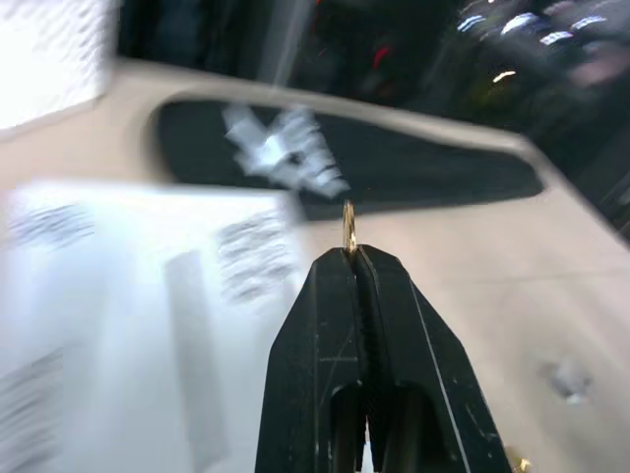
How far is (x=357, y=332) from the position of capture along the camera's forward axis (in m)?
0.07

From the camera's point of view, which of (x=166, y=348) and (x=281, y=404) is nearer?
(x=281, y=404)

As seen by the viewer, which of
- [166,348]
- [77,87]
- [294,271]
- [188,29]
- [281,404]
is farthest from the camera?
[188,29]

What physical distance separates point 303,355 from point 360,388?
1.0cm

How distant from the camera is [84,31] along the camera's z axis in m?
0.33

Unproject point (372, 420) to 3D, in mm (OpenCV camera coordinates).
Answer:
(10, 31, 65)

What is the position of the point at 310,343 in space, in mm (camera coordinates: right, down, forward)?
(-1, 18, 63)

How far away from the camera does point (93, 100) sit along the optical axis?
36.7 centimetres

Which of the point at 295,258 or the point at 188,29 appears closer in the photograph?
the point at 295,258

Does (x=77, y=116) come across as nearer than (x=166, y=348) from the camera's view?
No

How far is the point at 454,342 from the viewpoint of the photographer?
2.56 inches

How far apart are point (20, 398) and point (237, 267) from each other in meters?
0.10

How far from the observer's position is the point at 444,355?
0.205 ft

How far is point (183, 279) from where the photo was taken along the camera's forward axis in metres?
0.18

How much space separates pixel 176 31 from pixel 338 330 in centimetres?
96.4

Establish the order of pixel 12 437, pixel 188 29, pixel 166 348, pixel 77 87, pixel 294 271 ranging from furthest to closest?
pixel 188 29 > pixel 77 87 > pixel 294 271 > pixel 166 348 > pixel 12 437

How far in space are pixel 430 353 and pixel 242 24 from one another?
3.143 ft

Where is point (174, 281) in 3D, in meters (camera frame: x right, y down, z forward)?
(-0.066, 0.021, 0.182)

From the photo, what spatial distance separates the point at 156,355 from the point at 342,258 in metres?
0.11

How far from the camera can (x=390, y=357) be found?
2.42 inches

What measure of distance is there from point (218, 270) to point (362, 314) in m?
0.13

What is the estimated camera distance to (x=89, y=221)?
0.614ft

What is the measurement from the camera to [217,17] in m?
0.86
